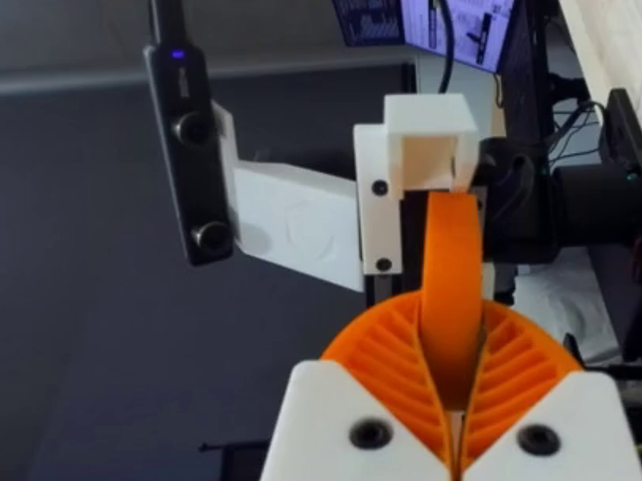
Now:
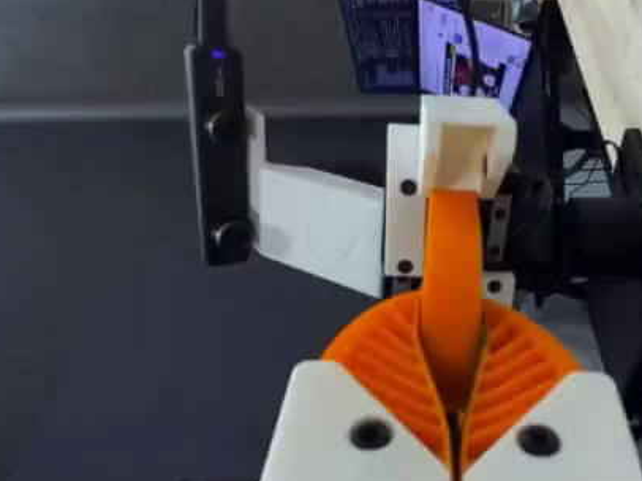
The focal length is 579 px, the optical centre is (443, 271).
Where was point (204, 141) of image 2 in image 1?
[173, 144]
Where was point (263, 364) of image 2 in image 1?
[270, 327]
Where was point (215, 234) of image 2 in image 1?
[195, 235]
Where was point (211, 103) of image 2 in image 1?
[176, 105]
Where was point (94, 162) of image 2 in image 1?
[82, 133]
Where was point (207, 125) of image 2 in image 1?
[175, 128]
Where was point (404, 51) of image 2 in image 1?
[387, 1]
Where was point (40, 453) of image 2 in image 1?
[62, 425]
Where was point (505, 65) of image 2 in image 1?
[490, 15]
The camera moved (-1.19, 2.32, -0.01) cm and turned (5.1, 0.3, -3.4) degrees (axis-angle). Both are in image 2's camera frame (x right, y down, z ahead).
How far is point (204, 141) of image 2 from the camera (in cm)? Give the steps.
Match in image 1: (173, 144)
Lens distortion: small
With the camera's turn undone = (173, 144) rotated by (-5.1, -0.3, 3.4) degrees = (180, 181)
Parallax in y = 181 - 141 = 40 px
Pixels from centre = 181 - 271 = -90 px
Depth = (focal length * move down - pixels from centre * move ahead) / parallax = (579 * 2.32 - (-90) * (-0.01)) / 40 = (1343.28 - 0.9) / 40 = 1342.38 / 40 = 33.6 cm
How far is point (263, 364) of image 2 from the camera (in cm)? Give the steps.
Match in image 1: (270, 327)
Lens distortion: small
With the camera's turn undone = (270, 327) rotated by (-5.1, -0.3, 3.4) degrees = (260, 369)
Parallax in y = 369 - 364 = 5 px, too small to triangulate
Estimated depth ~ 322.1 cm
